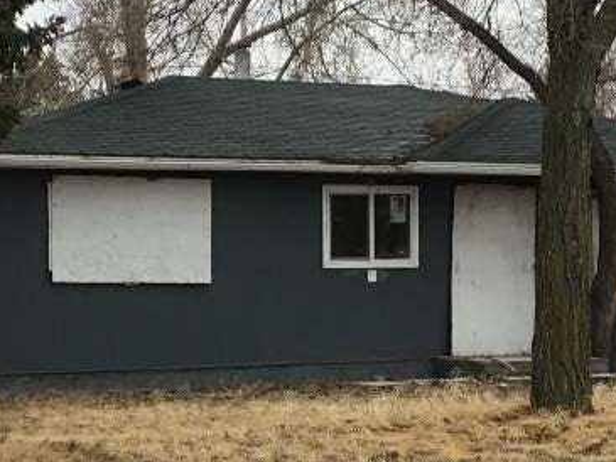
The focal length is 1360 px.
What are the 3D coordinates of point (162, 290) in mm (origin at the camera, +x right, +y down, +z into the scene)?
(-1600, 661, 15031)

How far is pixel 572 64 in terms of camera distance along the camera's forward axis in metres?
10.6

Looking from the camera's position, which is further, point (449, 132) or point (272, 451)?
point (449, 132)

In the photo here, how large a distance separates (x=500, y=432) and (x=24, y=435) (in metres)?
3.78

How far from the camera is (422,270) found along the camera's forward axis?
53.1 feet

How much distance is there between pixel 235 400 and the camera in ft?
44.7

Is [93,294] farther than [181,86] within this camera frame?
No

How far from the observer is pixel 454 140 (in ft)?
54.5

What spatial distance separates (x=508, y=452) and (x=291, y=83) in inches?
431

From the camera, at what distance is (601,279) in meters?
16.0

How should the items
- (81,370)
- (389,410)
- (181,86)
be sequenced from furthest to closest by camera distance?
(181,86)
(81,370)
(389,410)

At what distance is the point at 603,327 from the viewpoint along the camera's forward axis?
52.3 feet

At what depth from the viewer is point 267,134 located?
16.1m

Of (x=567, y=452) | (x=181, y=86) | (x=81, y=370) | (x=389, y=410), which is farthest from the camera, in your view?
(x=181, y=86)

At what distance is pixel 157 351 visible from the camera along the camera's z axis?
49.3 feet

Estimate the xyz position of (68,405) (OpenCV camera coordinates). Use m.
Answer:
(-2.32, 1.69, 13.23)

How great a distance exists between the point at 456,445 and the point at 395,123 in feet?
28.5

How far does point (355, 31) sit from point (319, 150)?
20.6 feet

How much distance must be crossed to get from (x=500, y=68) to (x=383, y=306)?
12.5 ft

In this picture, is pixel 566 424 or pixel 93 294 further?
pixel 93 294

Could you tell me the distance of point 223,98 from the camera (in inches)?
695

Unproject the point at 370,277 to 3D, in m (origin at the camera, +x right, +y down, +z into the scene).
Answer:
(0.73, 0.54, 15.94)

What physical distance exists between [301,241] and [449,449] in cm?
670
